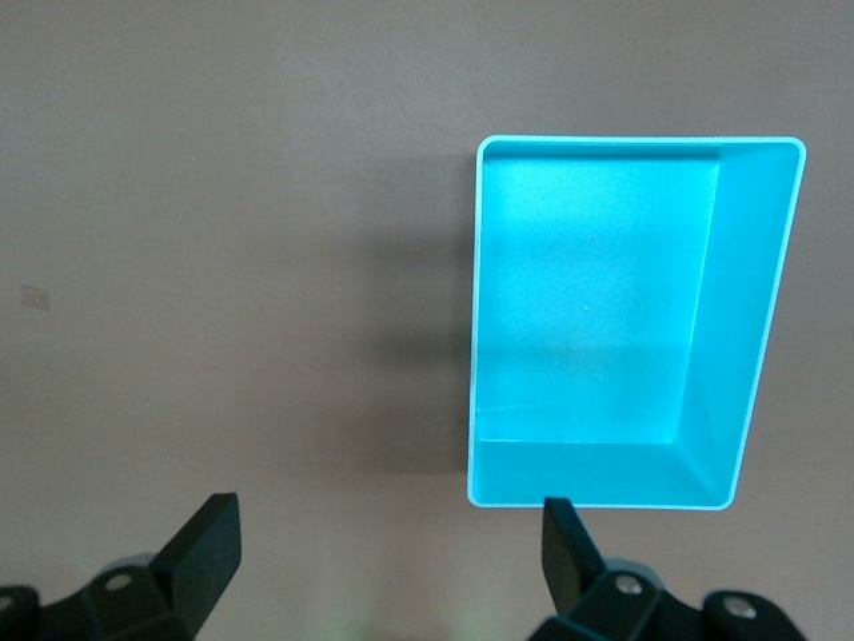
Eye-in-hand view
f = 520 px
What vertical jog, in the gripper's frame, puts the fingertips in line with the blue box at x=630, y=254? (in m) up 0.086
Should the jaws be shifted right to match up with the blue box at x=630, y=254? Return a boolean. True
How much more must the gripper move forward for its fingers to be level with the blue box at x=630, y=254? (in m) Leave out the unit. 0.346
